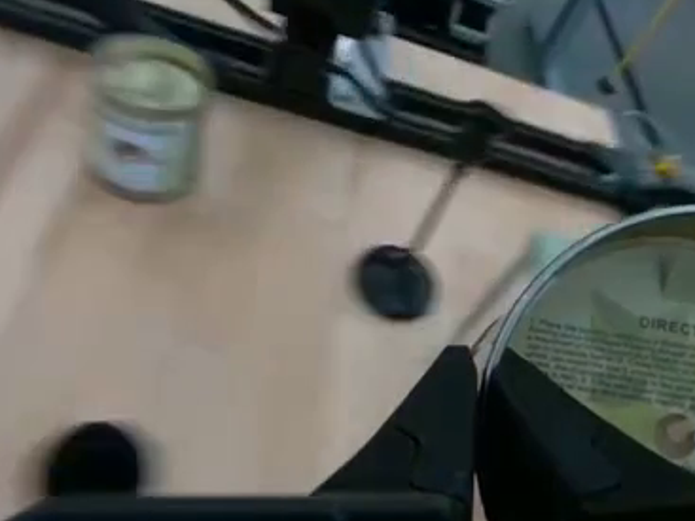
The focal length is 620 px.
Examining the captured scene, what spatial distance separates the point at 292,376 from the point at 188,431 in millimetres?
72

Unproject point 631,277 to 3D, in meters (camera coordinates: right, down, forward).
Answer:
(0.061, 0.004, 0.126)

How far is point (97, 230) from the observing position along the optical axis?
1.414 ft

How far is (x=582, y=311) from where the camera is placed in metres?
0.124

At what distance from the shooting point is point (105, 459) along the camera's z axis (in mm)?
342

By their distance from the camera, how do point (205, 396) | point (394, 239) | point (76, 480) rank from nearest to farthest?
point (76, 480), point (205, 396), point (394, 239)

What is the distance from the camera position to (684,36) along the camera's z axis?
3179 millimetres

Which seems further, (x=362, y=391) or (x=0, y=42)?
(x=0, y=42)

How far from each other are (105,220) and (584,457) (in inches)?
16.58

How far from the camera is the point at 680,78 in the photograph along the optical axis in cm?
285.8

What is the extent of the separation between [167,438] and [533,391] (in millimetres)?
313

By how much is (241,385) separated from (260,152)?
21.2 centimetres

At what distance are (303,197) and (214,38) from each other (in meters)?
0.178

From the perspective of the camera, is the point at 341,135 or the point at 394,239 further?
the point at 341,135

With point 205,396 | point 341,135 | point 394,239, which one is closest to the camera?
point 205,396

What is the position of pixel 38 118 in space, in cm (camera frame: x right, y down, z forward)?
(-22.4, -10.4, 47.6)

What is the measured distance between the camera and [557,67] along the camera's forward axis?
102.76 inches

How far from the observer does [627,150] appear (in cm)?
65.6

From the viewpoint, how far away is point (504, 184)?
1.934 ft

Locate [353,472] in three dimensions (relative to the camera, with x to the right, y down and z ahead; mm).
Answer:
(1, 22, 63)

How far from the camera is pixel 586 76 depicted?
8.627 ft

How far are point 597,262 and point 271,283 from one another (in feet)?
1.094

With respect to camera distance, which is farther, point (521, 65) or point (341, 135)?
point (521, 65)
